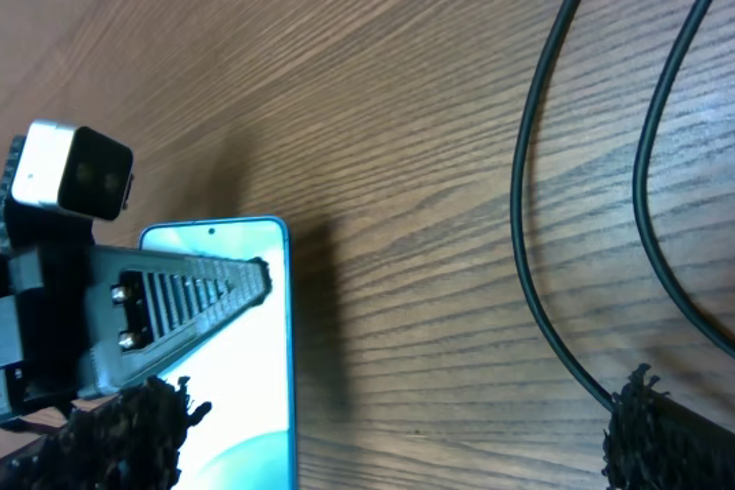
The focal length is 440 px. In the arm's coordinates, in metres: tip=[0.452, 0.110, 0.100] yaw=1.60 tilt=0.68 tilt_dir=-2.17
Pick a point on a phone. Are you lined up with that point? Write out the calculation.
Phone: pixel (237, 453)
Going straight down, the gripper lands at: (542, 317)
Offset right in the picture ≈ -0.122 m
Offset up in the picture ≈ -0.069 m
Picture right, in the arm's axes = (cos(yaw), sin(yaw)) = (cos(1.60), sin(1.60)) = (-0.029, 1.000)
Picture up, in the arm's axes = (-sin(yaw), cos(yaw)) = (-1.000, -0.029)
Move = offset right · picture right + offset up · picture up = -0.122 · (-0.029, 1.000) + (-0.069) · (-1.000, -0.029) = (0.073, -0.120) m
Target = tip + move = (0.452, 0.110) + (0.073, -0.120) = (0.525, -0.010) m
Distance to move = √(0.073² + (-0.120)²) = 0.140 m
Lined up (within 0.02 m)? 0.140 ≥ 0.02, so no
